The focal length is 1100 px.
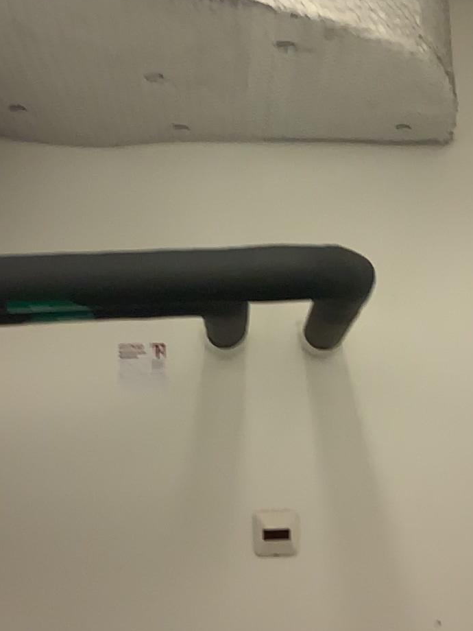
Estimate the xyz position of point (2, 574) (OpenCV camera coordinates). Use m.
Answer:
(-0.46, 0.51, 2.21)

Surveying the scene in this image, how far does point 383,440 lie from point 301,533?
0.83 ft

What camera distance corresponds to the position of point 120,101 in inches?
81.4

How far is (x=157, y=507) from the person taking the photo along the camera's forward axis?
2243 millimetres

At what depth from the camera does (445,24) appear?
2418 mm

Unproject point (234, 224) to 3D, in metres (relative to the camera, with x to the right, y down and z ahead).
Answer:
(0.00, -0.19, 2.30)

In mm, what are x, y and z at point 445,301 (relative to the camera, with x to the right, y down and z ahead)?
(445, -29, 2320)

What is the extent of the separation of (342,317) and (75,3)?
0.62 m

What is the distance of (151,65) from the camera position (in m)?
1.87

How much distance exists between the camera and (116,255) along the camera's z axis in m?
1.56

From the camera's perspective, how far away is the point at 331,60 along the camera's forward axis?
6.12 ft

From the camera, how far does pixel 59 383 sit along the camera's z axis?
2264mm

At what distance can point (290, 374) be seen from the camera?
2.27m

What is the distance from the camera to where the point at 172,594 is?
2.22 meters
